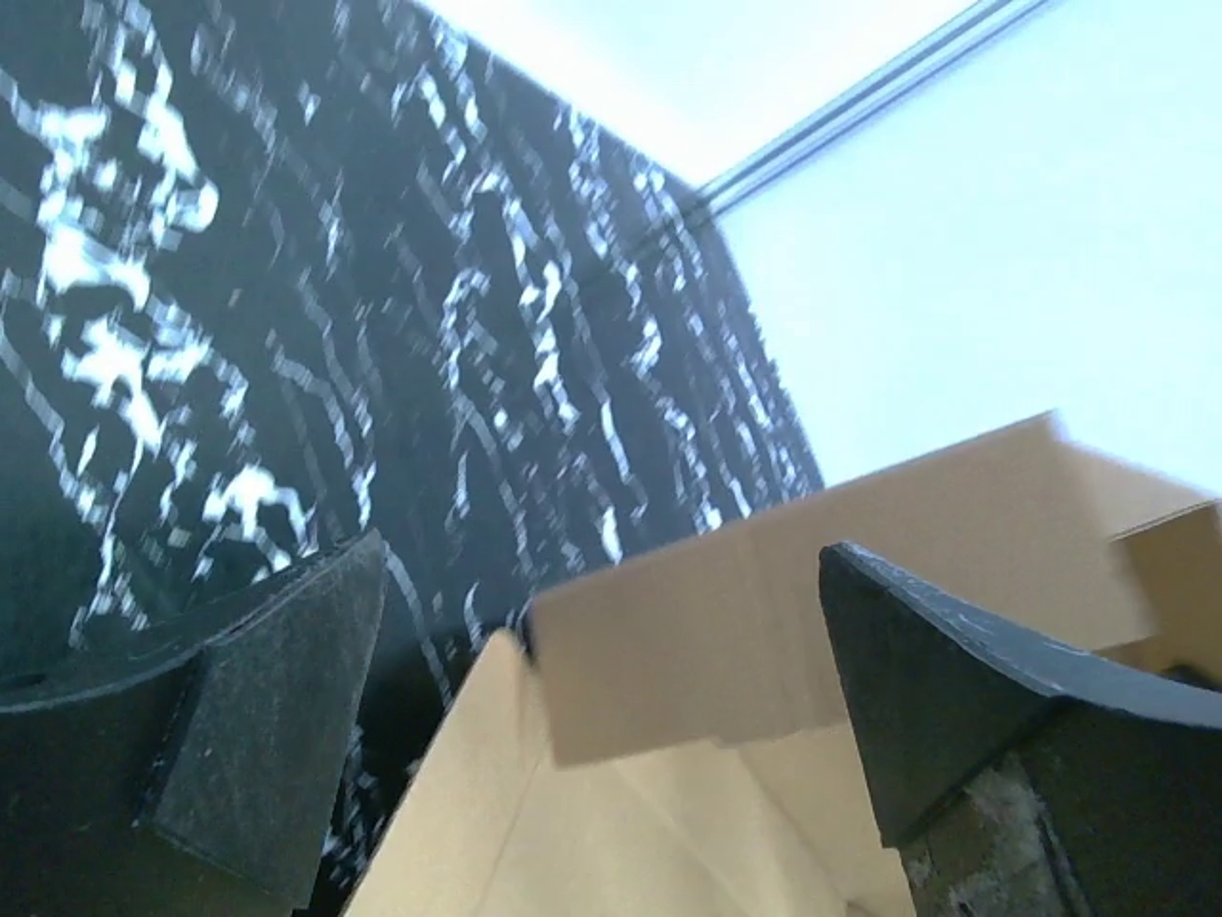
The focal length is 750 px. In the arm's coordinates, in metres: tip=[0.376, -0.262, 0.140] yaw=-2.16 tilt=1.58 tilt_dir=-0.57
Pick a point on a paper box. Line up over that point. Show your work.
Paper box: pixel (663, 768)
Spot straight below the gripper: (268, 719)
Error right in the picture ≈ 0.169 m
Error up in the picture ≈ 0.030 m (measured parallel to the ground, though from here the point appears below the landing spot)
Picture right, in the arm's axes = (cos(yaw), sin(yaw)) = (cos(-2.16), sin(-2.16)) = (-0.556, -0.831)
Picture up, in the arm's axes = (-sin(yaw), cos(yaw)) = (0.831, -0.556)
Move = error right × picture right + error up × picture up = 0.169 × (-0.556, -0.831) + 0.030 × (0.831, -0.556) = (-0.069, -0.157) m
New position = tip + move = (0.376, -0.262) + (-0.069, -0.157) = (0.307, -0.419) m
Length of the move = √((-0.069)² + (-0.157)²) = 0.171 m
Already lined up (within 0.02 m)? 0.171 ≥ 0.02, so no
